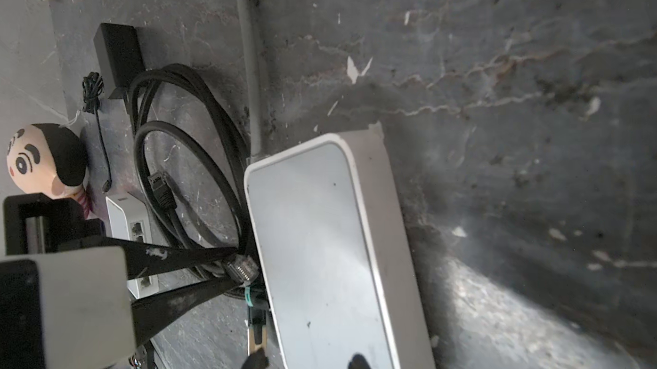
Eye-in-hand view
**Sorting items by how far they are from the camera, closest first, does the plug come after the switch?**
Yes

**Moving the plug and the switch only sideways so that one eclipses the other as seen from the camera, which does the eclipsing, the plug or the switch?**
The switch

